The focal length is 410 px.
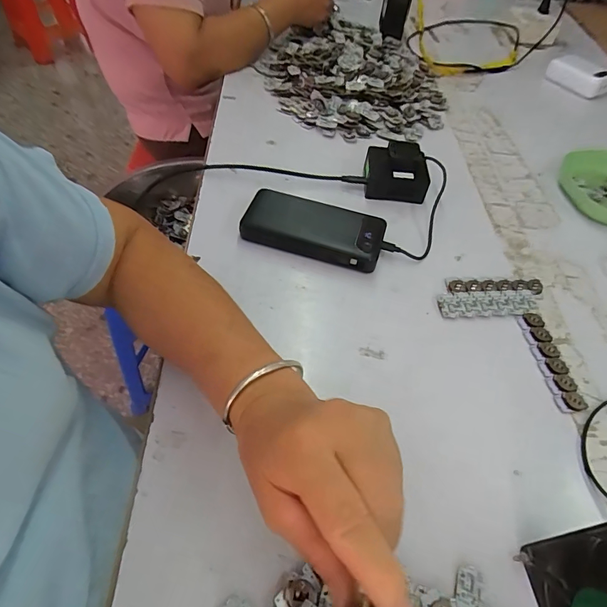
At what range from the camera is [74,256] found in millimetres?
285

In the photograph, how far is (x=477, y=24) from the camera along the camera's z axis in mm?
964

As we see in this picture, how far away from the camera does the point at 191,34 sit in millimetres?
618

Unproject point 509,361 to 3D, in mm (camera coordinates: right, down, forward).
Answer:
(201, 57, 398)

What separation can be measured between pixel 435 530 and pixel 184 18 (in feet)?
2.359

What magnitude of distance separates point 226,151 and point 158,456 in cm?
42.7

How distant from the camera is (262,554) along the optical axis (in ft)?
0.939

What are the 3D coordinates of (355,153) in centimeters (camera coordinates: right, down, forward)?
(7.2, -20.6, 57.1)

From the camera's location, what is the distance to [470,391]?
376 millimetres

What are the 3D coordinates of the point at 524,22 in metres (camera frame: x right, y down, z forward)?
(0.503, -0.636, 0.950)

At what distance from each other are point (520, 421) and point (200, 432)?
0.915 ft

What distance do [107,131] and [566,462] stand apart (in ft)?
7.201

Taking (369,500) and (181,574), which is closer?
(369,500)

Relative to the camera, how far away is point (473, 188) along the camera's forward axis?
1.894 feet

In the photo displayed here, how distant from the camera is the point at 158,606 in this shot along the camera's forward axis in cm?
26.4

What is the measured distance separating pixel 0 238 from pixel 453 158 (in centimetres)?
56.8

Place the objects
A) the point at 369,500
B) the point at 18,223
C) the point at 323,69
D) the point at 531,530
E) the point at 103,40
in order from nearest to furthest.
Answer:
the point at 369,500 → the point at 18,223 → the point at 531,530 → the point at 323,69 → the point at 103,40

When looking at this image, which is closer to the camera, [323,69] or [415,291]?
[415,291]

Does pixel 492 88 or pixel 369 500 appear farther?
pixel 492 88

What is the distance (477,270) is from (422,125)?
30.2 centimetres

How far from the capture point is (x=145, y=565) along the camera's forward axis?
27.7cm

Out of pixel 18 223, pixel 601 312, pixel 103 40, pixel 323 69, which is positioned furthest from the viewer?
pixel 103 40

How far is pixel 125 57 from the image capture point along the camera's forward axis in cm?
76.5
